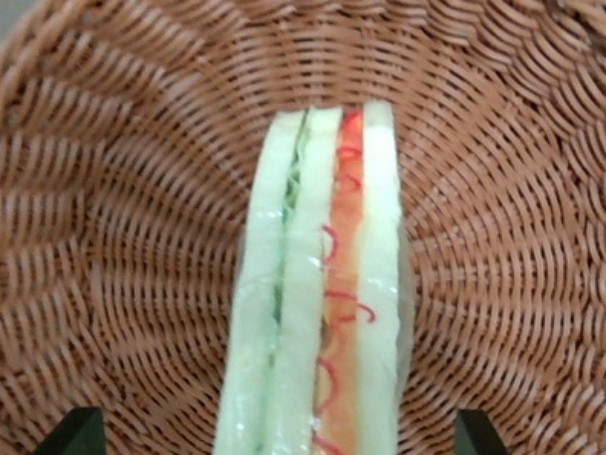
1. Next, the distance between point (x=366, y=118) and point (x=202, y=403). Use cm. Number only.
15.0
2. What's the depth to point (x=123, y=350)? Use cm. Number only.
26.9
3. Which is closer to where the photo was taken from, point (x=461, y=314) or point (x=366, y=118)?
point (x=366, y=118)
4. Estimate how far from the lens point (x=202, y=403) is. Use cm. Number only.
27.2
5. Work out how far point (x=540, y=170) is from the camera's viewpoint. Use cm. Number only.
24.1
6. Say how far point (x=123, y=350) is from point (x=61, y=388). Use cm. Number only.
2.9
